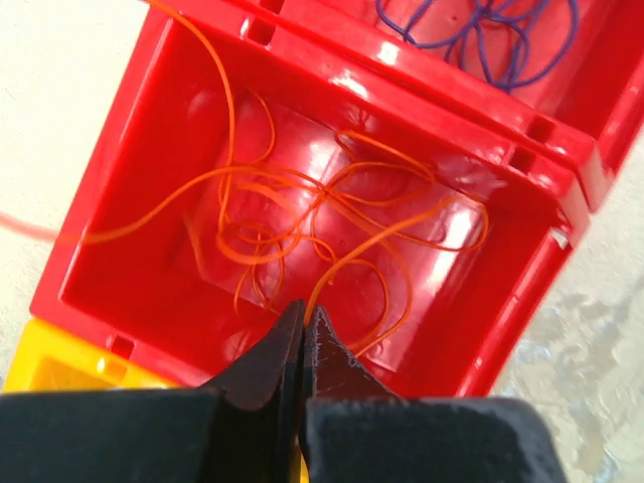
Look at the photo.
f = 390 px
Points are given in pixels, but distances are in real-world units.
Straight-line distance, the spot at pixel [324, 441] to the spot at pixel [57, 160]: 23 centimetres.
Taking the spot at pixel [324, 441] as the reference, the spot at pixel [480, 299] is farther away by 15 centimetres.
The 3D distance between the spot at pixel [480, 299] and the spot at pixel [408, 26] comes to 13 centimetres.
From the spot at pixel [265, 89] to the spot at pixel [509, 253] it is 13 centimetres.
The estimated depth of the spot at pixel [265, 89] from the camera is 17 centimetres.
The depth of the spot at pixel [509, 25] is 18 centimetres.
